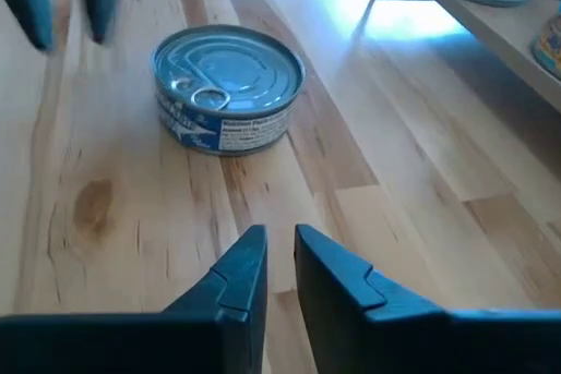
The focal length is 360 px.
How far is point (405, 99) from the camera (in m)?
0.260
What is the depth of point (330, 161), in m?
0.210
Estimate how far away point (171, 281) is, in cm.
15.2
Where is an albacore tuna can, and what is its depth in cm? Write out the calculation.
Location: (228, 72)
Endpoints: (155, 77), (291, 102)
Span in the image = sqrt((291 - 155)**2 + (102 - 77)**2) = 138 px
Physical span ~ 7.2 cm
Depth = focal length * physical span / span in the image = 360 * 7.2 / 138 = 18.8 cm
